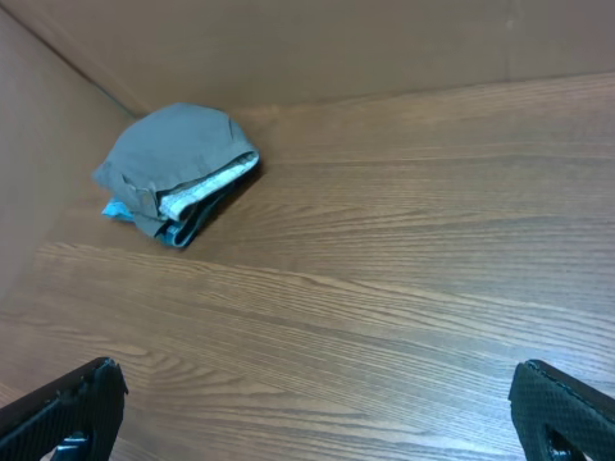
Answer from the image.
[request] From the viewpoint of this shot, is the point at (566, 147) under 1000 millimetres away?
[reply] Yep.
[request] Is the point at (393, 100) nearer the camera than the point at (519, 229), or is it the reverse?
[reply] The point at (519, 229).
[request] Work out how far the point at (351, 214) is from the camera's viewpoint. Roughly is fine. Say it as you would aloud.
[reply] Six hundred forty-one millimetres.
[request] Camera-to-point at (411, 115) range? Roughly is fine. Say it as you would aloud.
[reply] Six hundred ninety-nine millimetres.
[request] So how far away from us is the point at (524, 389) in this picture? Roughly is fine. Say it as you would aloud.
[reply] Eighty-nine millimetres.
